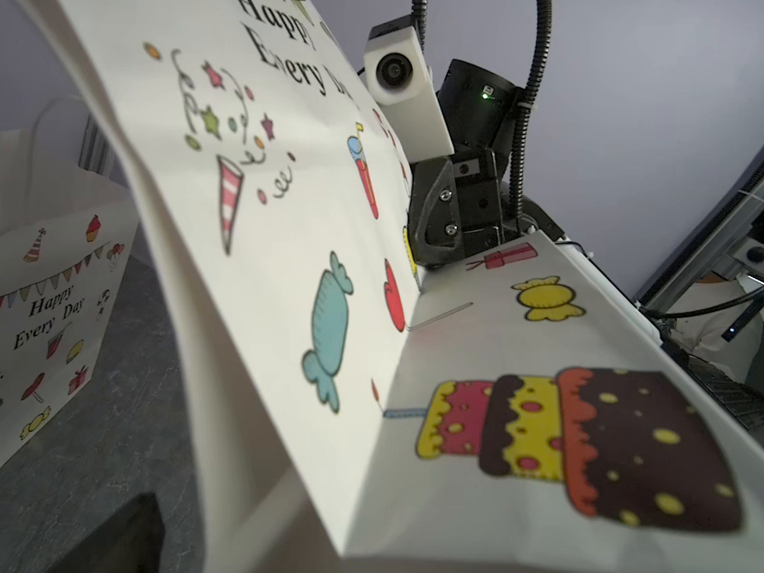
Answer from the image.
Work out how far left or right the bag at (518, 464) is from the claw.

3 cm to the right.

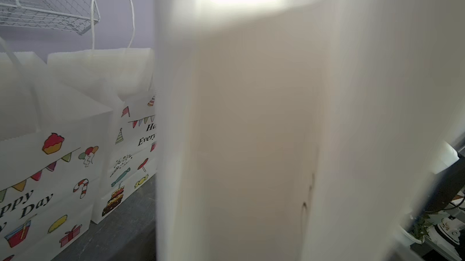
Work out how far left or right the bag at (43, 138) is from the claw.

22 cm to the left.

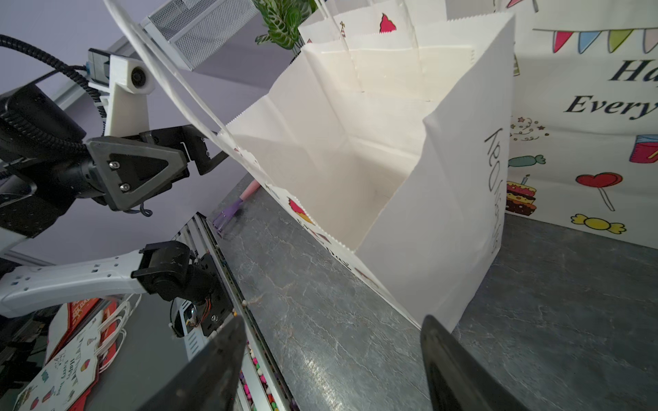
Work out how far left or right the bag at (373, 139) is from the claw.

5 cm to the right.

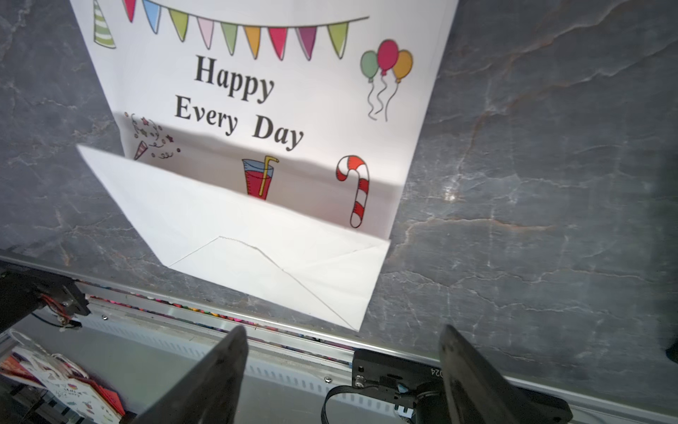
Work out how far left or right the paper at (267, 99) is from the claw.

4 cm to the left.

